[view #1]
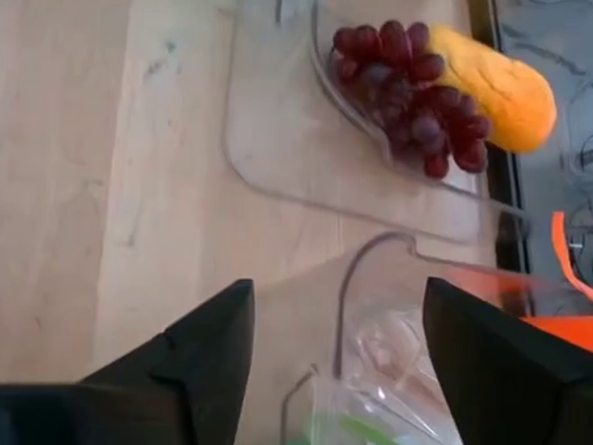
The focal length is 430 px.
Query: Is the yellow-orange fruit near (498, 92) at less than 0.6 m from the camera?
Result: Yes
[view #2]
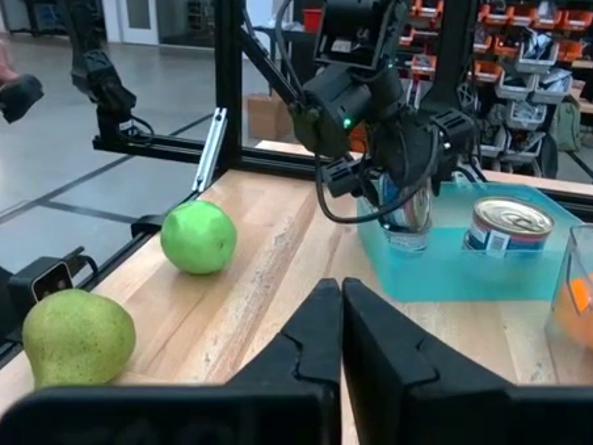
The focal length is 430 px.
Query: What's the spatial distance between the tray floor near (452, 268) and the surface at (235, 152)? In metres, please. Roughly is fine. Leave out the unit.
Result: 0.45
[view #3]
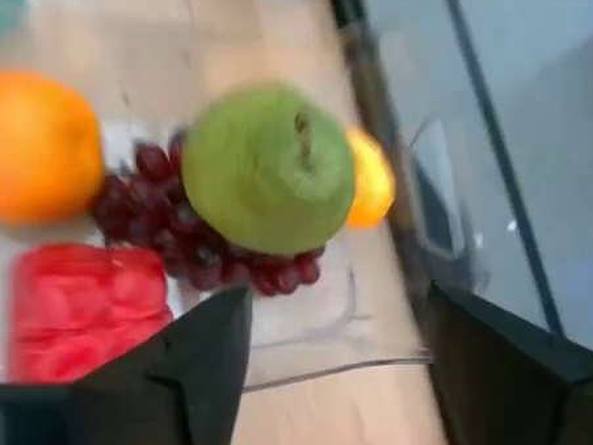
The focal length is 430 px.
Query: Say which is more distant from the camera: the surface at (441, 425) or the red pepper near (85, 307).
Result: surface at (441, 425)
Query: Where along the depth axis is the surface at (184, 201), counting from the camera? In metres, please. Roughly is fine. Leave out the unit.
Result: 0.21
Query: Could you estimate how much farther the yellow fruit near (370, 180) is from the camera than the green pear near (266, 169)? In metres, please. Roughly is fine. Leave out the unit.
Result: 0.07
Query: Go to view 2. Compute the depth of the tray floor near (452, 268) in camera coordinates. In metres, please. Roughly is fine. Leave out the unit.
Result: 0.45
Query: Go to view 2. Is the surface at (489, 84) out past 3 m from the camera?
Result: No
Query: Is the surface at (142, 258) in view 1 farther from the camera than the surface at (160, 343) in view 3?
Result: Yes
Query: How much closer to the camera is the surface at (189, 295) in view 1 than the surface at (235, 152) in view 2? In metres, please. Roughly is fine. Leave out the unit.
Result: 0.55
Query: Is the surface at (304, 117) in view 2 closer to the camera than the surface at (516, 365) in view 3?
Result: No
